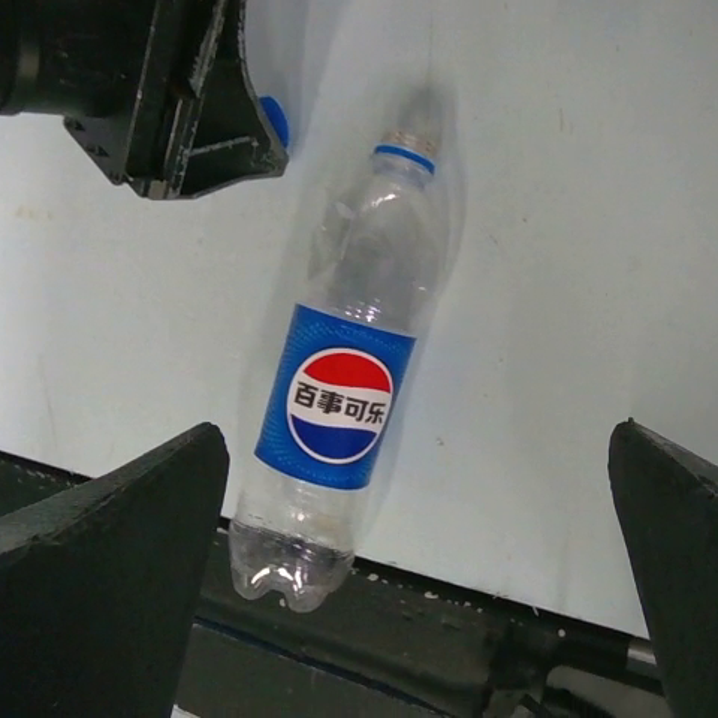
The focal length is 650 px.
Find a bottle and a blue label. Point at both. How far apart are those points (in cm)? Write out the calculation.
Bottle: pixel (379, 243), depth ≈ 32.3 cm
Blue label: pixel (344, 359), depth ≈ 28.7 cm
Gap across the image ≈ 6.0 cm
Depth gap = 32.3 - 28.7 = 3.6 cm
Distance = √(gap across the image² + depth gap²) = √(6.0² + 3.6²) = 7.0 cm
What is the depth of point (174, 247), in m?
0.38
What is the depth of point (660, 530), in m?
0.12
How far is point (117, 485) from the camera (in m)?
0.10
